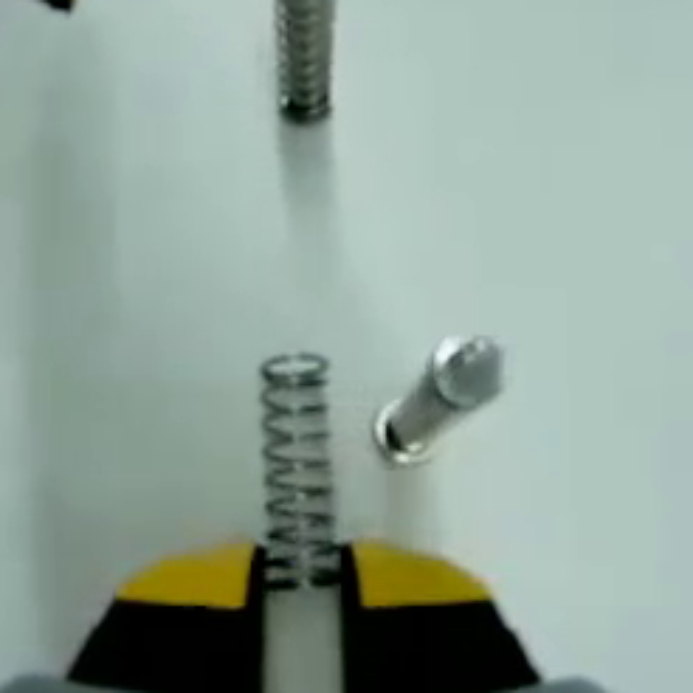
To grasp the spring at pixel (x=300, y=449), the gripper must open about 0.016 m.
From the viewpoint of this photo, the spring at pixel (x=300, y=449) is 0.135 m away.
